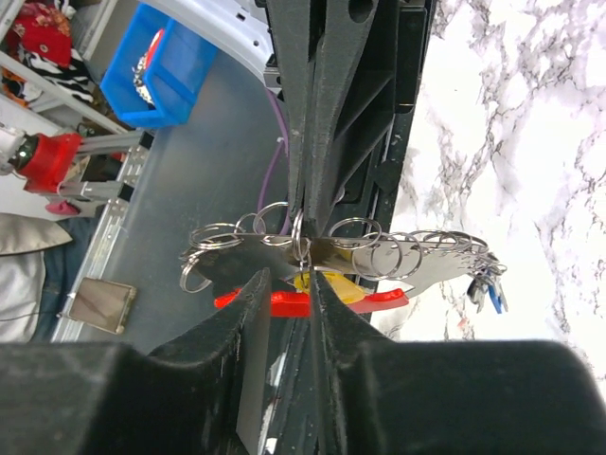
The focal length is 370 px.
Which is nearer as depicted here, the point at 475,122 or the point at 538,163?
the point at 538,163

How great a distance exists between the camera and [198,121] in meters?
0.700

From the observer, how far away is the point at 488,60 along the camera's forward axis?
43.3 cm

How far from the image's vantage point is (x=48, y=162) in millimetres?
851

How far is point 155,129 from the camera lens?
76.8cm

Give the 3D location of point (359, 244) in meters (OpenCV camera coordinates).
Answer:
(0.024, 0.006, 0.164)

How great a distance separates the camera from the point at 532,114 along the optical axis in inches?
15.14

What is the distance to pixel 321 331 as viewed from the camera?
8.9 centimetres

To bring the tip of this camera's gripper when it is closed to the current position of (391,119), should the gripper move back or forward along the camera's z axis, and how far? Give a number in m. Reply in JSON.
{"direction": "forward", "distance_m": 0.026}

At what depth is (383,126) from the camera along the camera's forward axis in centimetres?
17.3

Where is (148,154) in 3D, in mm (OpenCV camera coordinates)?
(-321, -154, 755)

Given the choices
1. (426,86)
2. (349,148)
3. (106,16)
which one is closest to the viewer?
(349,148)

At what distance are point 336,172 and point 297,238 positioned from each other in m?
0.032

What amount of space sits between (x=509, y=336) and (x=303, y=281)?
24.9 centimetres

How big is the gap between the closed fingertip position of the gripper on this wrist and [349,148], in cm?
6.2

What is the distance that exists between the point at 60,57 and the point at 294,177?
1996 mm

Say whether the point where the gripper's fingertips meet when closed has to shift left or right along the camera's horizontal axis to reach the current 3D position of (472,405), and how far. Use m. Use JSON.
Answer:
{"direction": "right", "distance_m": 0.020}

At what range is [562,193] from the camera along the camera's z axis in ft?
1.129

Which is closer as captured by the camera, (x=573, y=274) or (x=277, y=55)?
(x=277, y=55)

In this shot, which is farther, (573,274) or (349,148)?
(573,274)

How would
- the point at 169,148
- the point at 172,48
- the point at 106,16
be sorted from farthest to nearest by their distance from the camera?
1. the point at 106,16
2. the point at 169,148
3. the point at 172,48

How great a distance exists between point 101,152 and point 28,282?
0.351 metres

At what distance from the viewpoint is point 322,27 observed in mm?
134

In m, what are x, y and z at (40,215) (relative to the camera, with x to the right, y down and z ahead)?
(-1.352, -0.071, 1.874)

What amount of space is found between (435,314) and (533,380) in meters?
0.359

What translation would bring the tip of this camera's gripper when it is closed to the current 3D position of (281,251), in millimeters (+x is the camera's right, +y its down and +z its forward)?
(-4, -10, 8)

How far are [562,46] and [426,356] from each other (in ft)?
1.614
